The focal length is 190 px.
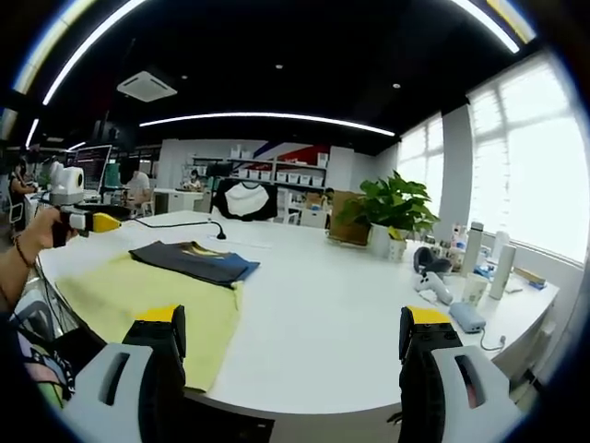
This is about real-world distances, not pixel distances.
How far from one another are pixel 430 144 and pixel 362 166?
8.964ft

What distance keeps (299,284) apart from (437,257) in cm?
53.3

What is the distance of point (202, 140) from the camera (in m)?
5.277

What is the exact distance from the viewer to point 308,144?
522.0 cm

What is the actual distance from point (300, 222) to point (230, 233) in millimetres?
2326

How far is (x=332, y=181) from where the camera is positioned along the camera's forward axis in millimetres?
5175

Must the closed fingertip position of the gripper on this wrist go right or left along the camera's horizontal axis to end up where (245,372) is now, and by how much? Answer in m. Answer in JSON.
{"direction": "left", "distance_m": 0.064}

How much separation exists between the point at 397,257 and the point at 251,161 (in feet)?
17.166

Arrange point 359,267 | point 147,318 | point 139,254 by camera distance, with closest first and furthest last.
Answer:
point 147,318 → point 139,254 → point 359,267

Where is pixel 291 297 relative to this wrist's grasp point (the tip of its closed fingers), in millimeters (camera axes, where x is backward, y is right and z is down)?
(-237, -13, 96)

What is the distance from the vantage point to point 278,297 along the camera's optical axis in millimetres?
358

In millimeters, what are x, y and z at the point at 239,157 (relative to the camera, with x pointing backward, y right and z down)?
(-5289, -1542, -1845)

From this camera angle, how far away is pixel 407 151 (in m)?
3.385

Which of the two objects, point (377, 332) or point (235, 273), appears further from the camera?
point (235, 273)

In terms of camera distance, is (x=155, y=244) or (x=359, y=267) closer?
(x=155, y=244)

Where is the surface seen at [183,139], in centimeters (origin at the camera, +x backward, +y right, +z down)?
(-524.7, -354.2, -265.2)

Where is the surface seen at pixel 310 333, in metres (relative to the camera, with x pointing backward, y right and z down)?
(-0.258, 0.027, 0.169)

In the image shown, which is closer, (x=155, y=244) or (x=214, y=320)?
(x=214, y=320)

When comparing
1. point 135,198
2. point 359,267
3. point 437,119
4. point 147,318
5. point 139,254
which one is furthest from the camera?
point 437,119

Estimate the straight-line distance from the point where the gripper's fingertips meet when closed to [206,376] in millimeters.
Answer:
155

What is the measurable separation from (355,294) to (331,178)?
504.4cm

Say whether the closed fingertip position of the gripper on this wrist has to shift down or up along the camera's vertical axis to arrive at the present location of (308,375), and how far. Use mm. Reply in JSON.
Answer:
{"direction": "down", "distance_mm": 124}

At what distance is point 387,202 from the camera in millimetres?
720

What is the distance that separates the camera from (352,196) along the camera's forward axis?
0.943 metres

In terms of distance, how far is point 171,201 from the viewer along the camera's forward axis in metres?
3.223

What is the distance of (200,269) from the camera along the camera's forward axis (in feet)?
1.314

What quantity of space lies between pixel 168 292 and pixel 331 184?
16.995 feet
